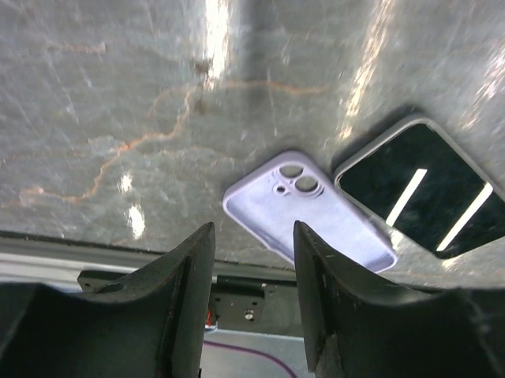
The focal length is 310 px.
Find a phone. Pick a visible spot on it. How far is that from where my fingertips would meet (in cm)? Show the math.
Where the fingertips would meet: at (253, 229), depth ~ 14.9 cm
Phone: at (413, 177), depth ~ 20.4 cm
Ahead = object depth - fingertip depth = 20.4 - 14.9 = 5.5 cm
Right of the fingertips ~ 10.5 cm
Down from the fingertips ~ -2.7 cm
Straight-line distance = sqrt(ahead**2 + right**2 + down**2) = sqrt(5.5**2 + 10.5**2 + (-2.7)**2) = 12.2 cm
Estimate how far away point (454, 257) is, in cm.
26.2
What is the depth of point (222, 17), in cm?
15.6
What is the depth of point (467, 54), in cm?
15.9
